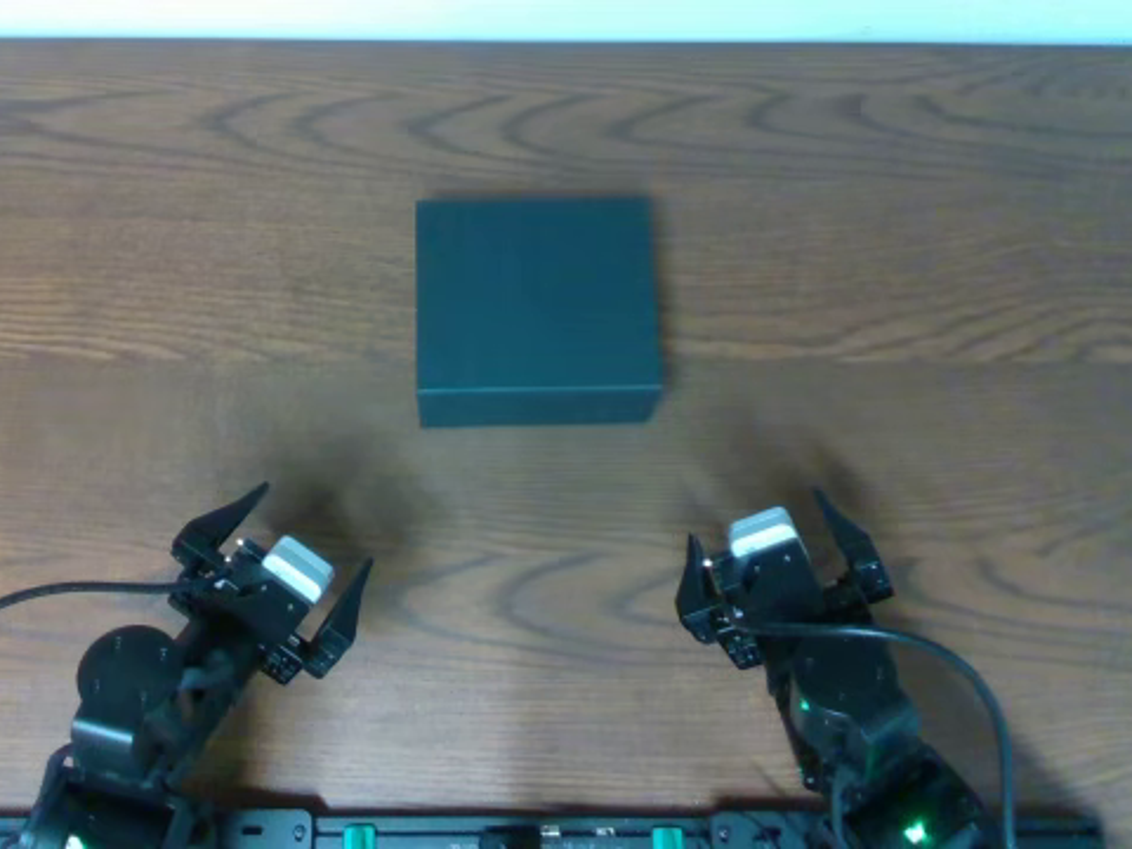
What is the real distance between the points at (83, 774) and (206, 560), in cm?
14.7
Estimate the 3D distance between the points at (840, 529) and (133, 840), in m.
0.494
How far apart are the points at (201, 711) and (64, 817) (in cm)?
9.6
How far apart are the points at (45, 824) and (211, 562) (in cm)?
17.8
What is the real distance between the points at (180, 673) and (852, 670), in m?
0.382
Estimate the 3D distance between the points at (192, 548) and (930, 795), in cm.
48.1
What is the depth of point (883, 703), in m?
0.605
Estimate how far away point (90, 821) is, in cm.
61.5
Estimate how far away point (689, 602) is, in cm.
76.2
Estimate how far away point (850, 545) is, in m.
0.730
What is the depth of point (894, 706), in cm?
60.3
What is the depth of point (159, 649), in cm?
60.7
